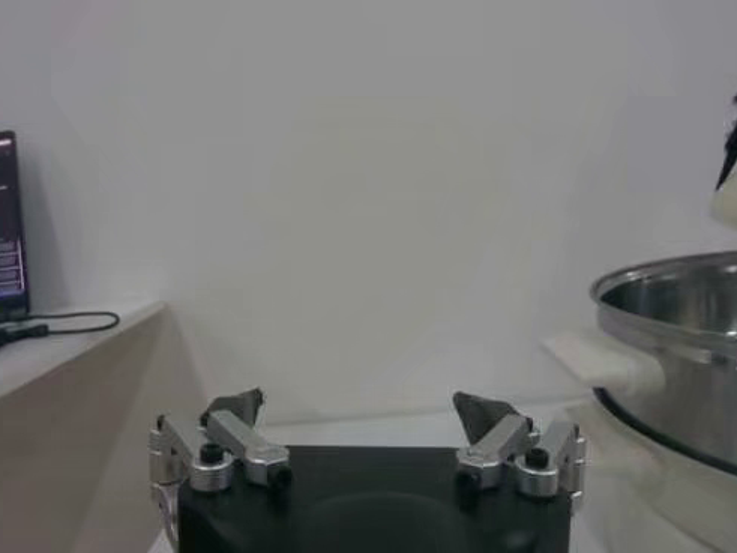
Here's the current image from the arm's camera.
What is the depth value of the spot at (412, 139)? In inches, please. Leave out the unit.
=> 25.4
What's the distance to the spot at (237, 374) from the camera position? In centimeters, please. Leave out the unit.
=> 68.7
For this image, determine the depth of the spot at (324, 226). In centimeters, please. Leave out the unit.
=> 65.9
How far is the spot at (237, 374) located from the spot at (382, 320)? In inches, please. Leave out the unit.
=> 8.6
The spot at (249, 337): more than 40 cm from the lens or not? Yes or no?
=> Yes
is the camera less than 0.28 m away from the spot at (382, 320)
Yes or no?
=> No
